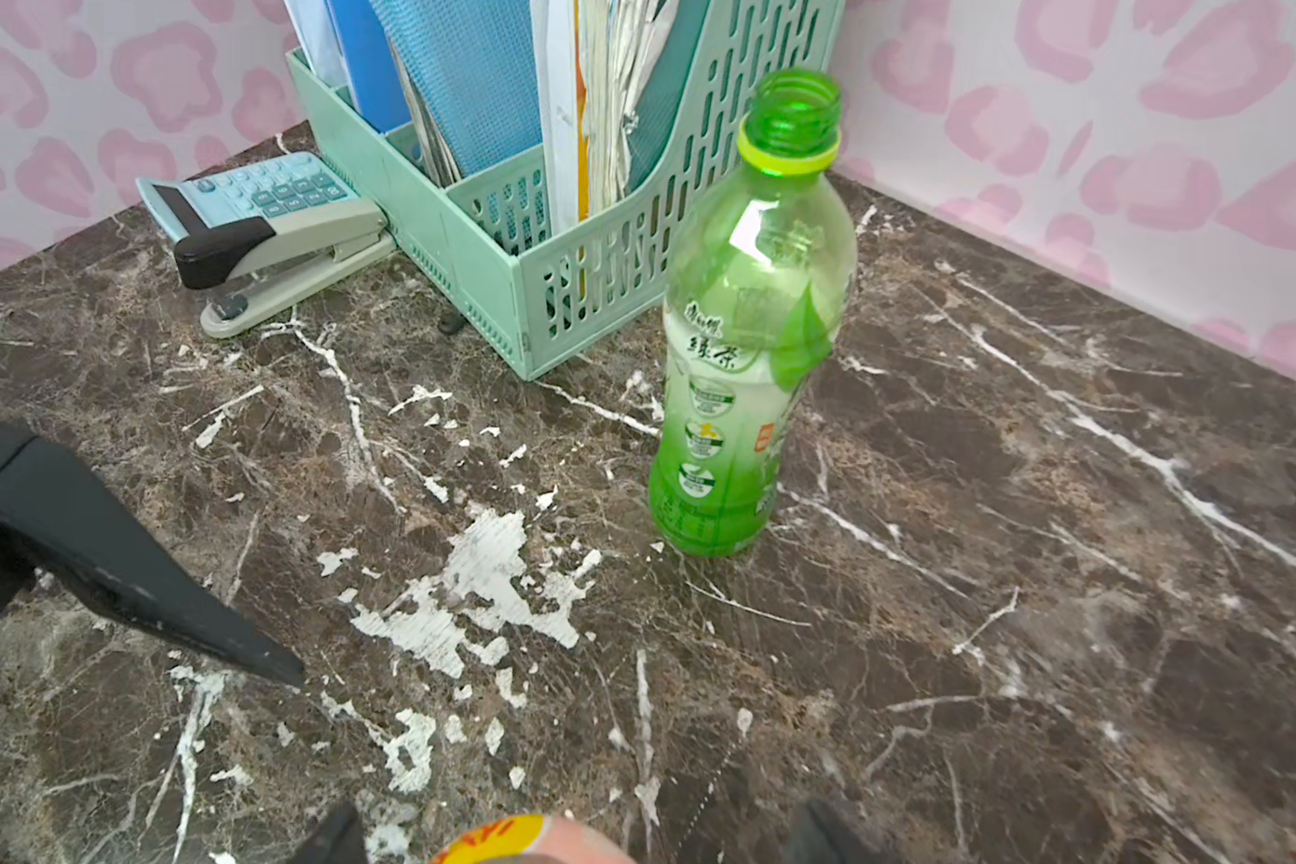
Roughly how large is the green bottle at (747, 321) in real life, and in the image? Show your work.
Physical span ≈ 20.8 cm
Endpoints: (692, 554), (808, 72)
Span in pixels = sqrt((808 - 692)^2 + (554 - 72)^2) = 496 px
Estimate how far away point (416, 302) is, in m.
0.472
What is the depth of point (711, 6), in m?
0.326
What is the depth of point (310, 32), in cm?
45.8
